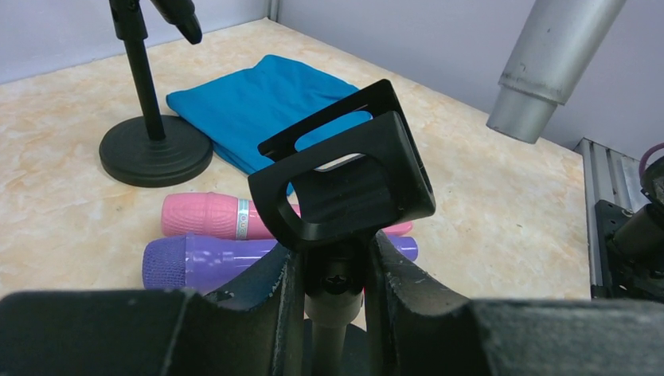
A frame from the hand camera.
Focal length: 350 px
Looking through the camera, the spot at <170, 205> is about 0.286 m away.
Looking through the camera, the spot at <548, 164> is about 0.553 m away.
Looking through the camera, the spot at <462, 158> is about 0.512 m away.
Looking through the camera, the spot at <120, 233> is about 0.304 m away.
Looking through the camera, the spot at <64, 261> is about 0.275 m away.
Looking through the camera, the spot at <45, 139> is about 0.368 m away.
